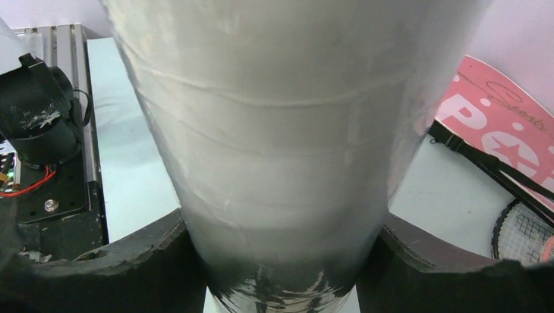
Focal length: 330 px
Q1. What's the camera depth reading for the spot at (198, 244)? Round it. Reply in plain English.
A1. Looking through the camera, the spot at (198, 244) is about 0.09 m away.

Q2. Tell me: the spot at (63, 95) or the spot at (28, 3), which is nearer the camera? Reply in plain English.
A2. Of the two, the spot at (63, 95) and the spot at (28, 3), the one nearest the camera is the spot at (63, 95).

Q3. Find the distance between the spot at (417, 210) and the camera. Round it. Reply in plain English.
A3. The spot at (417, 210) has a depth from the camera of 0.44 m.

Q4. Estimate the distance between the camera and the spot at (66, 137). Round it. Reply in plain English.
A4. The camera is separated from the spot at (66, 137) by 0.40 m.

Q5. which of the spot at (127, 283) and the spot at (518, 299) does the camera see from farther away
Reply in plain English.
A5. For the spot at (127, 283) versus the spot at (518, 299), the deeper object is the spot at (127, 283).

